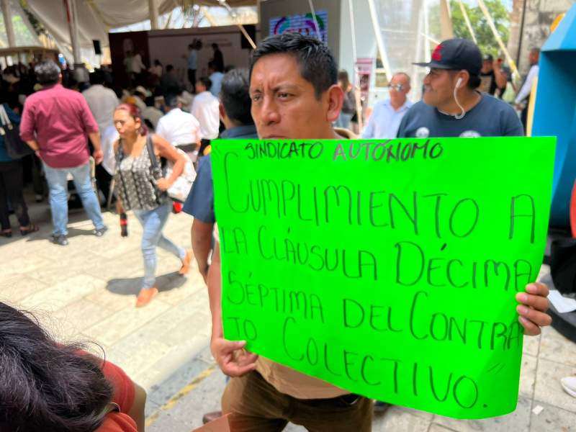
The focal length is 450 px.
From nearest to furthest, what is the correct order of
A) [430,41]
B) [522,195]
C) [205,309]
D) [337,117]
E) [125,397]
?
[522,195], [125,397], [337,117], [205,309], [430,41]

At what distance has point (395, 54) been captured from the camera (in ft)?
28.8

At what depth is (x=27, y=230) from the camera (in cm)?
570

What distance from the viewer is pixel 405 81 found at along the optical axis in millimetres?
4762

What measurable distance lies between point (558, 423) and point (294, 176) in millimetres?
2247

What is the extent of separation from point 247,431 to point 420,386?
747 mm

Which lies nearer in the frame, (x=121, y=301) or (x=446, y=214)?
(x=446, y=214)

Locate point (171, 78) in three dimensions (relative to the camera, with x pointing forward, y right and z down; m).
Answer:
(8.39, -2.17, -2.58)

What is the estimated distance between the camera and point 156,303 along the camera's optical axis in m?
3.95

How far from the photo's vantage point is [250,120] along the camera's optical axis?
2.34 metres

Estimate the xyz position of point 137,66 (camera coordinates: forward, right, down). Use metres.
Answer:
(14.16, -4.73, -4.71)

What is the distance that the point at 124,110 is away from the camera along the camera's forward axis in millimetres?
3578

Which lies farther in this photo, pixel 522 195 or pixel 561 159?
pixel 561 159

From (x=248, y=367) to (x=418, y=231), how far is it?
0.65 m

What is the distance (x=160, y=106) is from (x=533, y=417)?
777cm

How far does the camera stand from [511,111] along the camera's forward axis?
2.60m

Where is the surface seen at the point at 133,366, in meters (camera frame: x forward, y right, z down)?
(3.06, -1.05, 1.03)

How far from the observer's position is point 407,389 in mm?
1031

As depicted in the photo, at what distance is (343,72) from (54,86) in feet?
14.5

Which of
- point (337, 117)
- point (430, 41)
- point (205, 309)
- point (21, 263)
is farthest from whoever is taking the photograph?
point (430, 41)

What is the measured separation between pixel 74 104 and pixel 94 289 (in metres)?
2.08

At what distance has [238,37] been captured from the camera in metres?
13.9

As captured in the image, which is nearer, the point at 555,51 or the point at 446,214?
the point at 446,214
